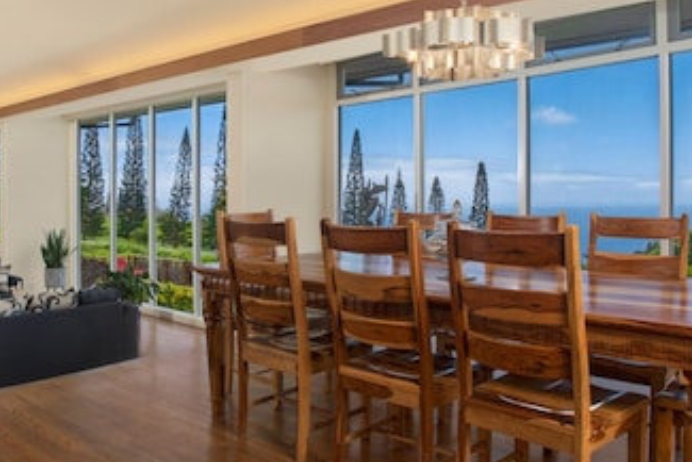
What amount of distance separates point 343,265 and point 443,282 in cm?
76

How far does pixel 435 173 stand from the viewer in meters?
5.66

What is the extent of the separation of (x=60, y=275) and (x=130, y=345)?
4.24 meters

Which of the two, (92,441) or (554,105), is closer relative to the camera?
(92,441)

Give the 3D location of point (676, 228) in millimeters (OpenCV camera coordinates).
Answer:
(1544, -18, 3162)

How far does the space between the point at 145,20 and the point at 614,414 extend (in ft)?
15.8

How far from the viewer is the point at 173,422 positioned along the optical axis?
3367mm

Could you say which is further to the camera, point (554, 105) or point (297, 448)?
point (554, 105)

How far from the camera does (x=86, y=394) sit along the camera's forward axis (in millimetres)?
3799

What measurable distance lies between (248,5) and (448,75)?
8.15ft

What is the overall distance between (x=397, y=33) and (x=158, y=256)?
4.97 m

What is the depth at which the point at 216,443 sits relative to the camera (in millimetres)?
3086

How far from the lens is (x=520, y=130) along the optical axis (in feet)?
16.7

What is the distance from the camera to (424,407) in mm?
2455

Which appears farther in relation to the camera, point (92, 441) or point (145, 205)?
point (145, 205)

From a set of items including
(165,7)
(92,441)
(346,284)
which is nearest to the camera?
(346,284)

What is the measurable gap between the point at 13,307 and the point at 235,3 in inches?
108

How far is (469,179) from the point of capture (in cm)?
544

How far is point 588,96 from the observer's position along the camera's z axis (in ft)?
15.7

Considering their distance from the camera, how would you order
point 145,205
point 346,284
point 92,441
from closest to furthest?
point 346,284 < point 92,441 < point 145,205

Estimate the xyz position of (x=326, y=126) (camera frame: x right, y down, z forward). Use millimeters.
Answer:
(-201, -1032, 6285)

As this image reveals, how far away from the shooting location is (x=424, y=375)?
2457 mm

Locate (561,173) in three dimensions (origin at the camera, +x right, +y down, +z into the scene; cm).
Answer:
(160, -44, 494)
